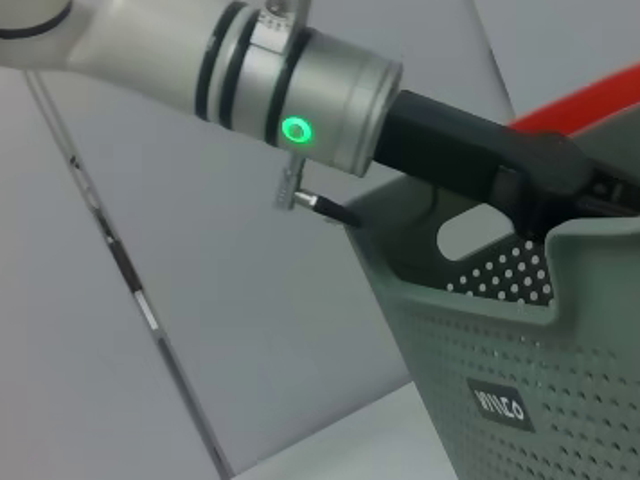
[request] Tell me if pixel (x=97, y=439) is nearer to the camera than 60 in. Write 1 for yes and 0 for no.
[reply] 1
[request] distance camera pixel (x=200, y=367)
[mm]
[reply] 892 mm
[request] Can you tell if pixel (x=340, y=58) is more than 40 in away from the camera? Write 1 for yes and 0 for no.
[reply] 0
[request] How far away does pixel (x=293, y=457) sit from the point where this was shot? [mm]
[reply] 877 mm
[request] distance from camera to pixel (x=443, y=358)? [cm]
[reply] 54.1 cm
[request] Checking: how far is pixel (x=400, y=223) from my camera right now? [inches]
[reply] 25.7 in
